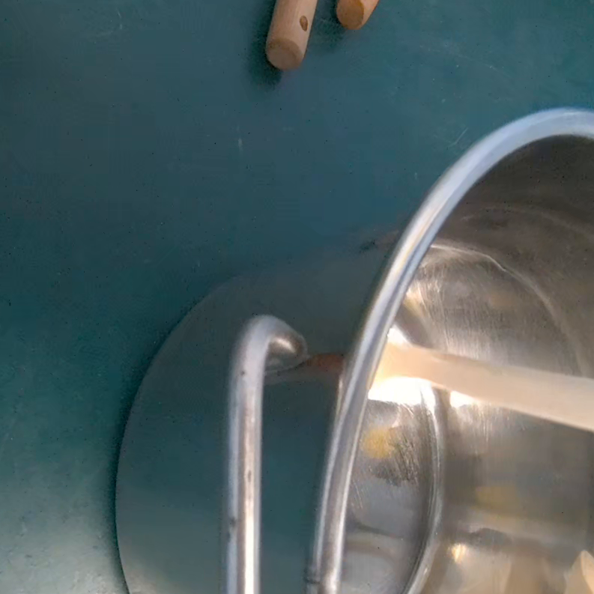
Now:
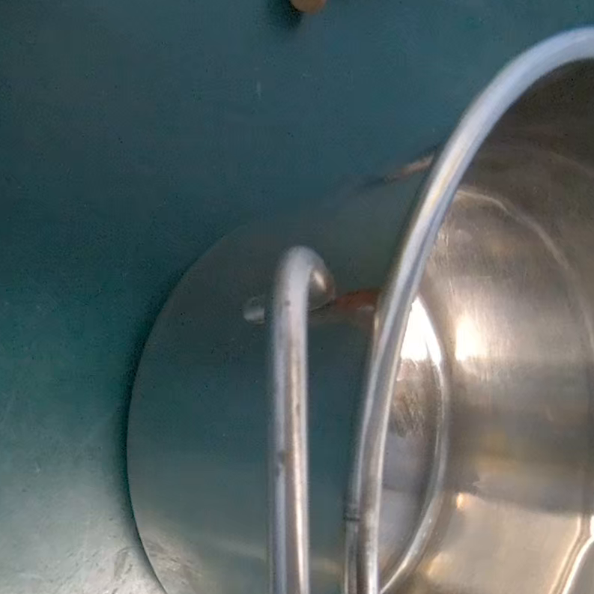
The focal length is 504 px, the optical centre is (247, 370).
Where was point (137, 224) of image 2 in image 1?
[121, 281]
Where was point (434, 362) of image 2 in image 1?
[429, 410]
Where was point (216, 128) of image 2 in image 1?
[198, 185]
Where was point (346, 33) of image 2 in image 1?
[325, 86]
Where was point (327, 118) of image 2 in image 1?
[309, 169]
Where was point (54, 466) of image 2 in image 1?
[40, 525]
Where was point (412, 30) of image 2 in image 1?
[390, 80]
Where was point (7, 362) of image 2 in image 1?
out of view
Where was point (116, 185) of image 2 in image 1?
[100, 245]
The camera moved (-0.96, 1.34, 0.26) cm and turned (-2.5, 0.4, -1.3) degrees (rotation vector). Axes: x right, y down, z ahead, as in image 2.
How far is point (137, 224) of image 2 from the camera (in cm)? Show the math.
Same point in image 1: (121, 281)
Lens distortion: small, but non-square pixels can throw off triangulation
Depth by eye: about 24.7 cm
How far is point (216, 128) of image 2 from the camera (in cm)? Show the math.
Same point in image 1: (198, 185)
Lens distortion: small, but non-square pixels can throw off triangulation
Depth by eye: about 26.6 cm
